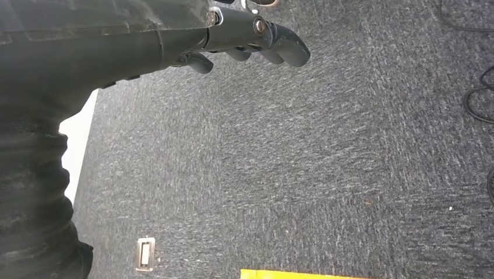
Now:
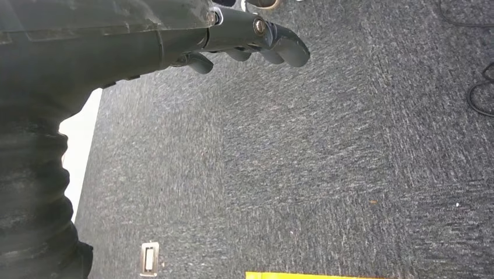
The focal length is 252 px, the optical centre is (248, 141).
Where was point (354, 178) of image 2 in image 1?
[350, 179]
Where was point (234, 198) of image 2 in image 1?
[230, 196]
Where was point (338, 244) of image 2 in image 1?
[332, 244]
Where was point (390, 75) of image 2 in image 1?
[388, 77]
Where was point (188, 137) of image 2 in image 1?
[185, 133]
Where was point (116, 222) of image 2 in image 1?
[113, 217]
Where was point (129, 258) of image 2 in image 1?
[125, 252]
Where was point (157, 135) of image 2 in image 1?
[155, 131]
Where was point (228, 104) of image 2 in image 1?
[226, 101]
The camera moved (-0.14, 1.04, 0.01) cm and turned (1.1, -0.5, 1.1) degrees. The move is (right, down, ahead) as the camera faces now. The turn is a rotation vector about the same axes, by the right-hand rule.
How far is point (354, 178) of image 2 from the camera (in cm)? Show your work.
In image 1: (350, 179)
Lens distortion: small
Corrected for the turn = (350, 179) rotated by (-1.1, 0.5, -1.1) degrees = (354, 182)
Disparity in y = 182 - 178 = 4 px, too small to triangulate
Estimated depth ~ 58.4 cm
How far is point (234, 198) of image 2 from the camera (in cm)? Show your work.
In image 1: (230, 196)
Lens distortion: small
Corrected for the turn = (230, 196) rotated by (-1.1, 0.5, -1.1) degrees = (233, 201)
Disparity in y = 201 - 198 = 3 px, too small to triangulate
Estimated depth ~ 81.5 cm
